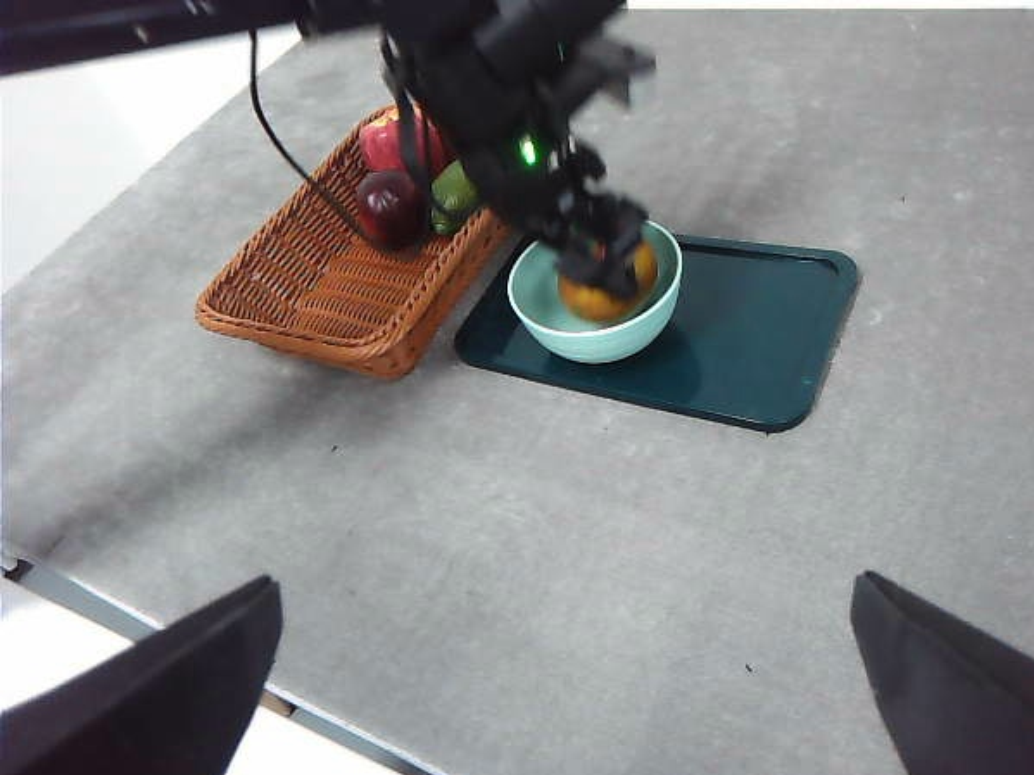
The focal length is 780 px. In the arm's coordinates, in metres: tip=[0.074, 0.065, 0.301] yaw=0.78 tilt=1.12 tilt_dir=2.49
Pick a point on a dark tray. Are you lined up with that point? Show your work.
Dark tray: at (743, 354)
Where the gripper would land, going straight down: below the picture
Error right in the picture ~ 0.046 m
Error up in the picture ~ 0.321 m
Picture right, in the arm's axes = (cos(yaw), sin(yaw)) = (cos(0.78), sin(0.78)) = (0.711, 0.703)
Picture up, in the arm's axes = (-sin(yaw), cos(yaw)) = (-0.703, 0.711)
Move = error right * picture right + error up * picture up = 0.046 * (0.711, 0.703) + 0.321 * (-0.703, 0.711) = (-0.193, 0.261) m
Target = tip + move = (0.074, 0.065) + (-0.193, 0.261) = (-0.119, 0.326) m
Distance to move = sqrt((-0.193)**2 + 0.261**2) = 0.325 m
Lined up (within 0.02 m)? 0.325 >= 0.02, so no
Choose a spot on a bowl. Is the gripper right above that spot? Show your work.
Bowl: at (573, 337)
Where the gripper would land, going straight down: below the picture
Error right in the picture ~ -0.058 m
Error up in the picture ~ 0.307 m
Picture right, in the arm's axes = (cos(yaw), sin(yaw)) = (cos(0.78), sin(0.78)) = (0.711, 0.703)
Picture up, in the arm's axes = (-sin(yaw), cos(yaw)) = (-0.703, 0.711)
Move = error right * picture right + error up * picture up = -0.058 * (0.711, 0.703) + 0.307 * (-0.703, 0.711) = (-0.257, 0.178) m
Target = tip + move = (0.074, 0.065) + (-0.257, 0.178) = (-0.183, 0.243) m
Distance to move = sqrt((-0.257)**2 + 0.178**2) = 0.313 m
Lined up (within 0.02 m)? 0.313 >= 0.02, so no
